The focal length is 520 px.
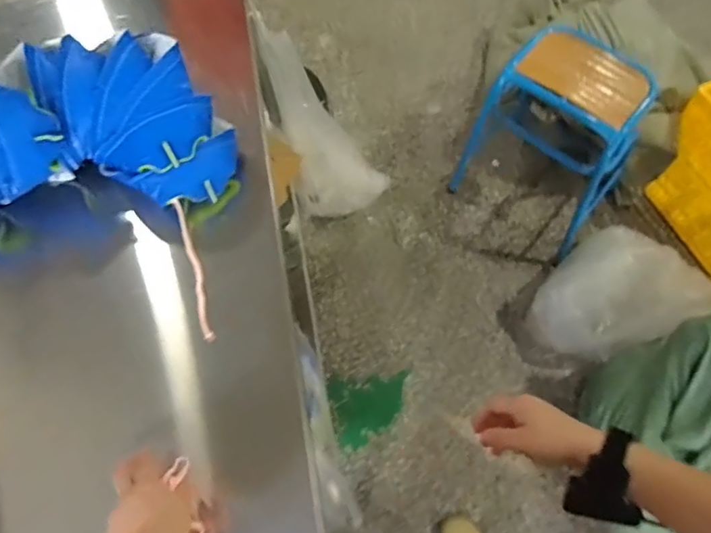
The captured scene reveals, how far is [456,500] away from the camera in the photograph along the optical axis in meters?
1.291

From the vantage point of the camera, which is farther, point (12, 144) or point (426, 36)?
point (426, 36)

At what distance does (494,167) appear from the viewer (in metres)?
1.678

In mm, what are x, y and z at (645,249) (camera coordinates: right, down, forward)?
(750, -43, 1295)

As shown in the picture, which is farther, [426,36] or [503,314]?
[426,36]

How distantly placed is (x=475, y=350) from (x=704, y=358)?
0.581 m

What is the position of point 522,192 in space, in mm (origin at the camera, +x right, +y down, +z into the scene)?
(540, -239, 1637)

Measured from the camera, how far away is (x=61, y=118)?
2.402 feet

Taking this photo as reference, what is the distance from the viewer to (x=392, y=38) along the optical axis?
192.0 centimetres

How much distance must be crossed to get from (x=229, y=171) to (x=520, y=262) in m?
1.025

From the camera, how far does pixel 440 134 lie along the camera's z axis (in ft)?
5.705

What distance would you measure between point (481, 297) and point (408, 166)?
1.662ft

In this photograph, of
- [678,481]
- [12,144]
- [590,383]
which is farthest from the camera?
[590,383]

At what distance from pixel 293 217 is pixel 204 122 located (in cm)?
47.5

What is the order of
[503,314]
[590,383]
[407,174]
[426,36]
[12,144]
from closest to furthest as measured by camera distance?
[12,144]
[590,383]
[503,314]
[407,174]
[426,36]

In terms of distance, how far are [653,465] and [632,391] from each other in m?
0.809

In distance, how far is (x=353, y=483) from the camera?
1.337 metres

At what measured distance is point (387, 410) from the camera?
4.587 ft

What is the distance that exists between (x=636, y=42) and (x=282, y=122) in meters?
1.134

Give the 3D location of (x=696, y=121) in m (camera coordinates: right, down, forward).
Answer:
(0.928, -0.394, 1.340)

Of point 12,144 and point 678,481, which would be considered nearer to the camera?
point 678,481

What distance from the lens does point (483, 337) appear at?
4.802 ft

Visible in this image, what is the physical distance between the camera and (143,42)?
2.524 feet
